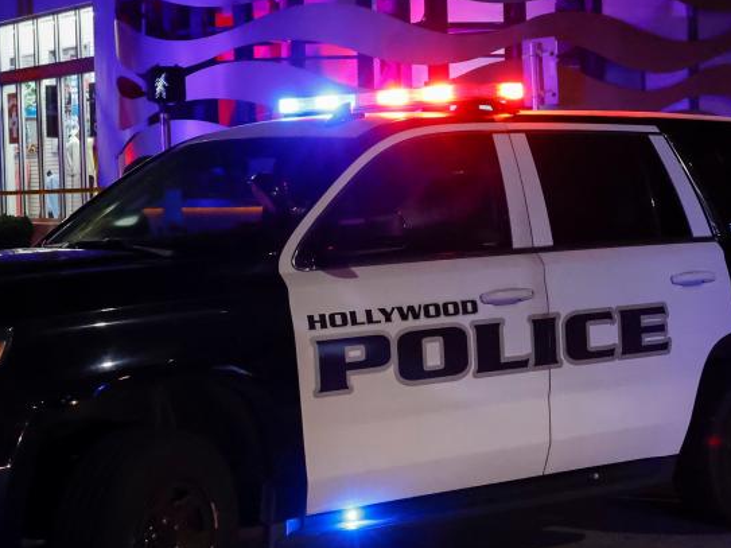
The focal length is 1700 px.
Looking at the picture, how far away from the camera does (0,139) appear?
33.5 meters

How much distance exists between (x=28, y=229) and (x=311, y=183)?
19475 mm

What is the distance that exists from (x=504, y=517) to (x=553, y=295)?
1.70 meters

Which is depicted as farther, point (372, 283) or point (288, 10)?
point (288, 10)

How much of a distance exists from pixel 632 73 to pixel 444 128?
1820 centimetres

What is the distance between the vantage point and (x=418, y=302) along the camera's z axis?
261 inches

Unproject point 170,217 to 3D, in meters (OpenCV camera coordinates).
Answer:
(-0.82, -0.24, 7.17)

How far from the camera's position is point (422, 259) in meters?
6.75

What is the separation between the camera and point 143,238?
700 cm

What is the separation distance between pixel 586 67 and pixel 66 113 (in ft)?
34.4

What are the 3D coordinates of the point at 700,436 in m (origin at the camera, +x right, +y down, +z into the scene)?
(1.52, 0.74, 7.72)

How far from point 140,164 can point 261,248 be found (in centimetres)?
159

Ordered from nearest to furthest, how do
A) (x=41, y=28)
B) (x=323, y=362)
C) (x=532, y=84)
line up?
(x=323, y=362) → (x=532, y=84) → (x=41, y=28)

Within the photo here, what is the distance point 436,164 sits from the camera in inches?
277

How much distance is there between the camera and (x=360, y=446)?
6485 mm

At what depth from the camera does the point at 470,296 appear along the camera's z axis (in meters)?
6.79

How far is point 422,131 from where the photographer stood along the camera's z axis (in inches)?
275

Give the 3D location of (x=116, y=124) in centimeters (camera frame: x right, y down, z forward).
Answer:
(-383, -231, 2630)

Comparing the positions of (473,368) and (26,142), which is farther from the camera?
(26,142)

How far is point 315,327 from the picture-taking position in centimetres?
641

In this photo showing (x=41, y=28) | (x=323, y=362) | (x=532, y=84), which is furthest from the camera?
(x=41, y=28)

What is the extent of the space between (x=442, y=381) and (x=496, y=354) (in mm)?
292

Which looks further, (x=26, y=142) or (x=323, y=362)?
(x=26, y=142)
